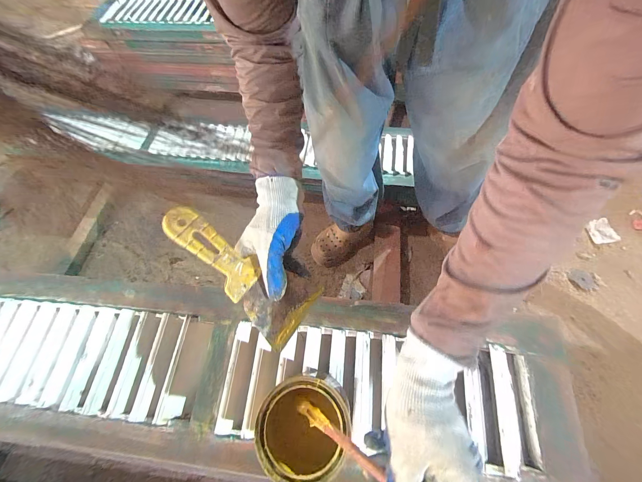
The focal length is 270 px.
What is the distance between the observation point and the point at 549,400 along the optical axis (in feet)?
1.344

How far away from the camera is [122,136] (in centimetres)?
104.3

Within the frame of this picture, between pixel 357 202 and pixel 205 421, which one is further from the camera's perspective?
pixel 357 202

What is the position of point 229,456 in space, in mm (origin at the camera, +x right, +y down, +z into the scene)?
(-138, 327, 414)

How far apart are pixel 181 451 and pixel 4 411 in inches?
12.07

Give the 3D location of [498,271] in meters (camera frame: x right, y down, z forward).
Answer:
(0.143, 0.025, 0.220)

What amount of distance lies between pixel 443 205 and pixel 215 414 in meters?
0.746

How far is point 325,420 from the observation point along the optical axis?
0.324 metres

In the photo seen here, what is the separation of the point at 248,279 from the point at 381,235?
738mm

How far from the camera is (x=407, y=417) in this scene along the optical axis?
22.2cm

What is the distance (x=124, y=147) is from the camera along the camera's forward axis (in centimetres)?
105.2

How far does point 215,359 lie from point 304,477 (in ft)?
0.775

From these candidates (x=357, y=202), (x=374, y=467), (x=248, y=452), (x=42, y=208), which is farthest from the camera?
(x=42, y=208)

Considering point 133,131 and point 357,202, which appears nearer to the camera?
point 357,202

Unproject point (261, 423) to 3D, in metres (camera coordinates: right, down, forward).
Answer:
(-0.071, 0.218, 0.326)

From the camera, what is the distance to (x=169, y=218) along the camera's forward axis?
0.297 meters

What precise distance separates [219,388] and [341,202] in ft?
1.835

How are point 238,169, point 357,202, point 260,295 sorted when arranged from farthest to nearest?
point 238,169 → point 357,202 → point 260,295

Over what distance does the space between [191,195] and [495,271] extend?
1.221 meters

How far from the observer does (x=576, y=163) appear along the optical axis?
7.66 inches

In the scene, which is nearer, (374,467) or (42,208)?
(374,467)

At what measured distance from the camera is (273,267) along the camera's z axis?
0.318 m

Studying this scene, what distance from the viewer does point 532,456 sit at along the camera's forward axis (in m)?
0.397
